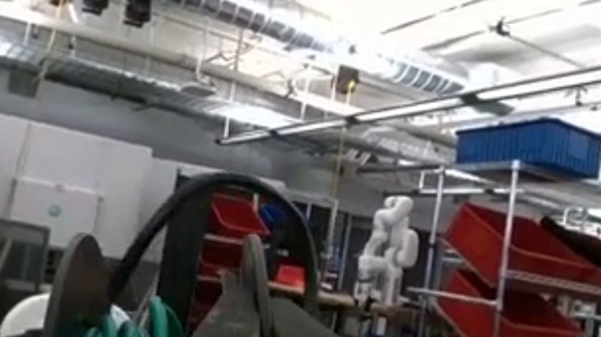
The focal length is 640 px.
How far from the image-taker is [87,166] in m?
4.72

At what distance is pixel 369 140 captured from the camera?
5817 millimetres

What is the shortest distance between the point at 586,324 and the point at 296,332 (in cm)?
373.4

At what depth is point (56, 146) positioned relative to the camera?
180.77 inches

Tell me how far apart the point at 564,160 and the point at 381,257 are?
3.348 ft

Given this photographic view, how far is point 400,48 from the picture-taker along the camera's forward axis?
4.86 metres

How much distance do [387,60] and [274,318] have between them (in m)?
4.89

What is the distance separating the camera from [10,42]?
4873mm

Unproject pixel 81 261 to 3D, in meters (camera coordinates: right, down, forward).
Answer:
(-0.044, 0.018, 0.121)

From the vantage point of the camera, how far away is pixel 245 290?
10.9 centimetres

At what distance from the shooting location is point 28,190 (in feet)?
14.41

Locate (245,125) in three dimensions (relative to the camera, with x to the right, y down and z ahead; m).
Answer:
(-0.536, -0.396, 5.942)

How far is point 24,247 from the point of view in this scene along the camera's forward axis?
3.64 meters

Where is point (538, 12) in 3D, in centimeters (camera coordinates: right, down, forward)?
(147.7, -97.7, 439.3)

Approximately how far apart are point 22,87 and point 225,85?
1728 mm

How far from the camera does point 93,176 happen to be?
15.545 feet
